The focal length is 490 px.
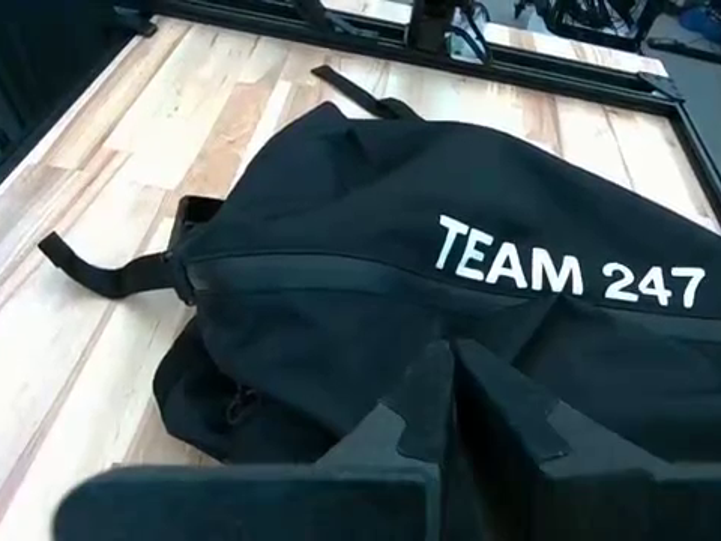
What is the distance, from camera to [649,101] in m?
0.648

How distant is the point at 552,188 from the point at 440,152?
94mm

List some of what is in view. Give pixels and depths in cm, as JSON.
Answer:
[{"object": "backpack", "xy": [373, 226], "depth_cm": 26.3}]

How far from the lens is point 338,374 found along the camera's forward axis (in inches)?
9.16

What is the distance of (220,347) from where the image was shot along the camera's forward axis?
0.251 meters

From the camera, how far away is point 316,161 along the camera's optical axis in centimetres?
30.0

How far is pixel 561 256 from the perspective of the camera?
1.100ft

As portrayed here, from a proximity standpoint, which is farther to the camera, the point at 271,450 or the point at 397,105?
the point at 397,105

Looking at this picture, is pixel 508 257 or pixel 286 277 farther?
pixel 508 257

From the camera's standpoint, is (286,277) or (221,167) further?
(221,167)

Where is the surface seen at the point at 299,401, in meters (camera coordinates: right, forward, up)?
(-0.028, 0.228, -0.061)

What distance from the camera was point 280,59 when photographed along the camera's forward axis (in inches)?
24.84

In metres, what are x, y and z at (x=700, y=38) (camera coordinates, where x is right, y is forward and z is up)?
(2.335, 3.129, 1.597)

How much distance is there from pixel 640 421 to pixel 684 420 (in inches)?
1.01

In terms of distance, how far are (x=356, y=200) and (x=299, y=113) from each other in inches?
13.33

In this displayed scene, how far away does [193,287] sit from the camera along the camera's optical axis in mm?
276

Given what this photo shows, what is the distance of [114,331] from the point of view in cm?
37.0

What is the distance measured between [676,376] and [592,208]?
0.135 meters
